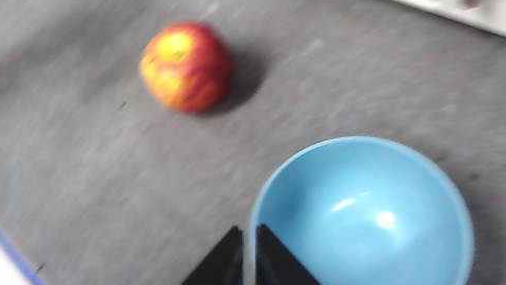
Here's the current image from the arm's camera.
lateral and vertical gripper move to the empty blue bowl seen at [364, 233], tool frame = Right by 3 inches, then down by 4 inches.
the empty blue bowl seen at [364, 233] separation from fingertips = 8 inches.
